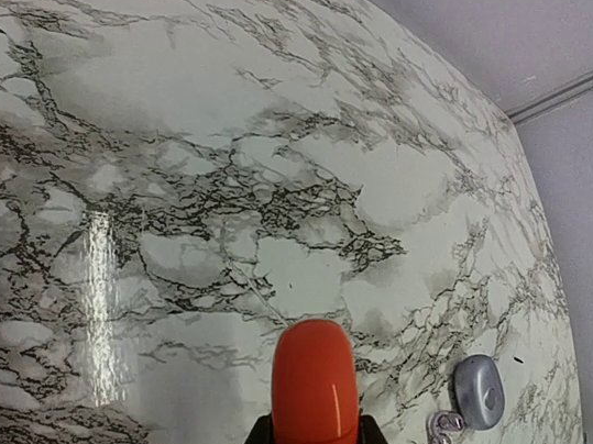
The red case seen at 314,398 lies at roughly 7 cm from the camera.
In this photo, of the spot at 144,123 and the spot at 407,155, the more distant one is the spot at 407,155.
From the viewpoint of this photo, the spot at 359,251 is 23 cm away.
The image puts the spot at 288,114 at a depth of 23 cm.
Measured from the camera, the spot at 391,17 is 42 cm away.
The spot at 563,331 lies at roughly 51 cm from the camera.
